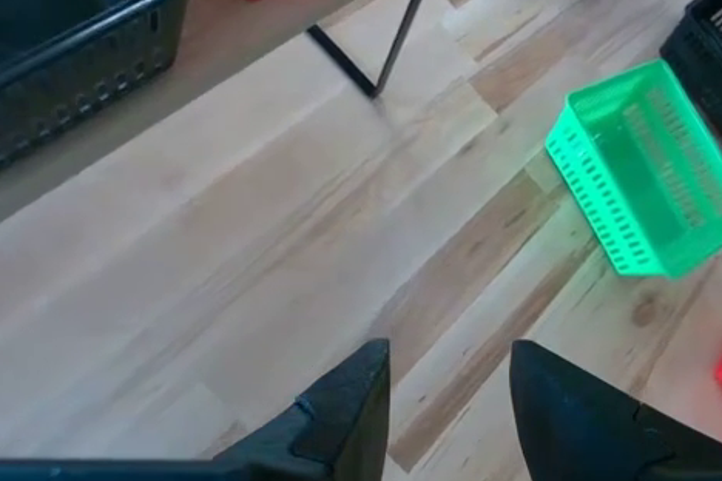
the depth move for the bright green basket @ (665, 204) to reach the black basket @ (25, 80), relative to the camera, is closer
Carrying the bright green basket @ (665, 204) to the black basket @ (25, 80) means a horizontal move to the left in the frame.
